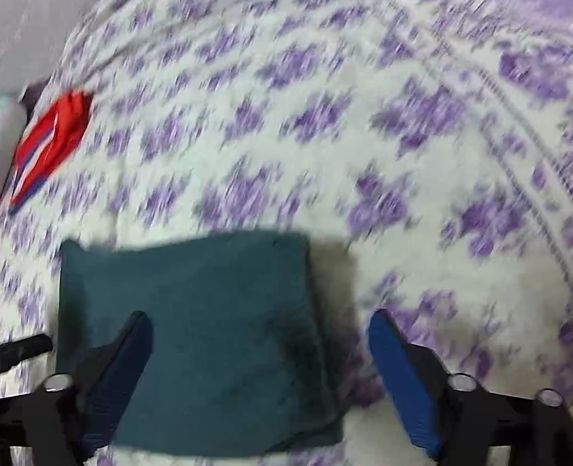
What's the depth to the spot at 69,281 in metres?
approx. 0.283 m
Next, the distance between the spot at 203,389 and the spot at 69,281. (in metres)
approx. 0.195 m
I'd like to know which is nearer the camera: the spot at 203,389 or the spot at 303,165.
the spot at 203,389
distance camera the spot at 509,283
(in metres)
approx. 0.156 m
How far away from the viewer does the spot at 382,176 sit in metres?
approx. 0.221 m
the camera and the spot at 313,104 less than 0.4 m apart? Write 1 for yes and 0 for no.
1
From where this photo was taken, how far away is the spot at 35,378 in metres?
approx. 0.270 m
